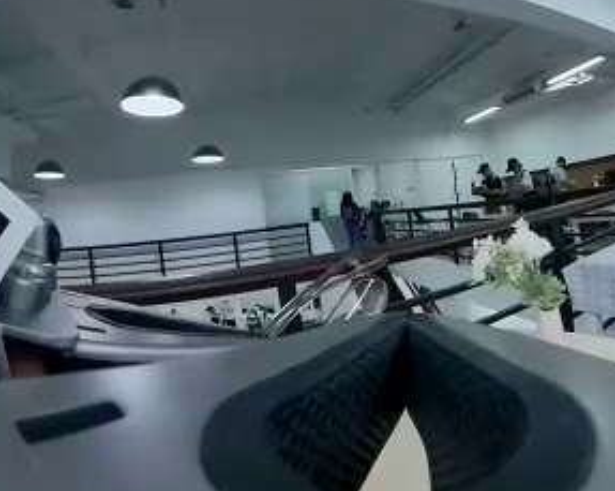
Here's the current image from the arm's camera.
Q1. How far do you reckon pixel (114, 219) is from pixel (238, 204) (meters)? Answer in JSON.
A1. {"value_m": 2.26}

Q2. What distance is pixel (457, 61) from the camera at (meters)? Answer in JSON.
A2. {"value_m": 3.93}

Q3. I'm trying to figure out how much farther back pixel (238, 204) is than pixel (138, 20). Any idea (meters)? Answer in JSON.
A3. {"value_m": 3.06}

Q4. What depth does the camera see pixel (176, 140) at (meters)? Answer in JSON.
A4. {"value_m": 5.64}

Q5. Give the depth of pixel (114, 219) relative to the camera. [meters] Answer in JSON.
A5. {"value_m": 5.87}

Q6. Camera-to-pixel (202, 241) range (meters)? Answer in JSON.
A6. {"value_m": 6.19}

